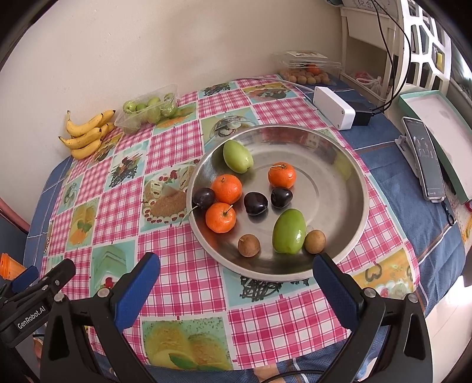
Query: right or left: where does the small brown fruit at 248,244 have to go to get to the round metal tray at 330,188?
Result: Right
Query: Estimate the width of the small brown fruit at 248,244: is it above 4.4 centimeters?
Result: No
